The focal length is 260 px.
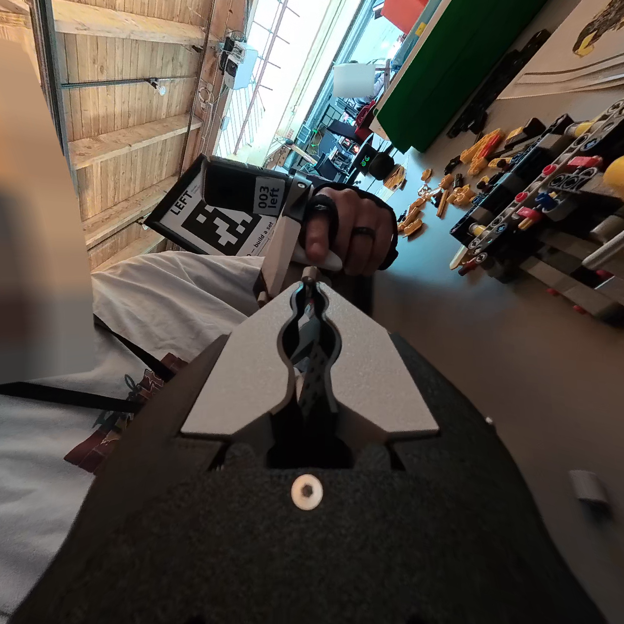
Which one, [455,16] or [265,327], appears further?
[455,16]

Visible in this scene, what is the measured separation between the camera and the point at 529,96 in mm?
251

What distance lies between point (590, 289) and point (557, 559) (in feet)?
0.370

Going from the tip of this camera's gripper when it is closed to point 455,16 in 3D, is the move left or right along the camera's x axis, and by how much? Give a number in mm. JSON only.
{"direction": "right", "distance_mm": 188}

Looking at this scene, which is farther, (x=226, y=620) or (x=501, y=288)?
(x=501, y=288)

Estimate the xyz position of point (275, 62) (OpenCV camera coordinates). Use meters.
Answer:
(-0.685, -4.712, 4.952)

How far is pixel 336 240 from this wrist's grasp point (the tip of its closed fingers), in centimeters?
9.5

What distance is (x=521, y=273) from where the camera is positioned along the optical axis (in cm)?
15.5

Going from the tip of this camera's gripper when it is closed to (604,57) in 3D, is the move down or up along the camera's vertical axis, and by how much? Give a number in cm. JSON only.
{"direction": "up", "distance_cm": 16.2}

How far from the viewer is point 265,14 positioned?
14.581 feet

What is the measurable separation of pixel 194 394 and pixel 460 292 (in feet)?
0.619

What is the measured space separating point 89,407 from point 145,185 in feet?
19.045

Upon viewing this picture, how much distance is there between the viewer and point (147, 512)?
0.047 m

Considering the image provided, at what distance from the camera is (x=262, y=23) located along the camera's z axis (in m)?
4.481

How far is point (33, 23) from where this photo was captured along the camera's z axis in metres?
1.866

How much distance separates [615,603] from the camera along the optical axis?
7.2cm

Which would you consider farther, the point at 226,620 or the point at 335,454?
the point at 335,454

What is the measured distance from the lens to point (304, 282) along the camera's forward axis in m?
0.143

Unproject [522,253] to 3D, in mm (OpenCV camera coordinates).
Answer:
(123, -34, 153)

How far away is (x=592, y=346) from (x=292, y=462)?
0.716 feet

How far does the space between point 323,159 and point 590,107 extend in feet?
15.599

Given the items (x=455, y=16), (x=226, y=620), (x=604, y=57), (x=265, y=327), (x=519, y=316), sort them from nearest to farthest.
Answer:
1. (x=226, y=620)
2. (x=265, y=327)
3. (x=519, y=316)
4. (x=604, y=57)
5. (x=455, y=16)

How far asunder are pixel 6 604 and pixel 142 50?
502.1cm

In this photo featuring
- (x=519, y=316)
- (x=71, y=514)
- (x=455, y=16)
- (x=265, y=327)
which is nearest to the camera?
(x=265, y=327)

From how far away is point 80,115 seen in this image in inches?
118.94

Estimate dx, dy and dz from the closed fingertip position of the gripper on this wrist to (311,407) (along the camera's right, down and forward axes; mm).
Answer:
(1, 110, 107)

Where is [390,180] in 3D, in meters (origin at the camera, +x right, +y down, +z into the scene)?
(0.165, -0.275, 0.549)
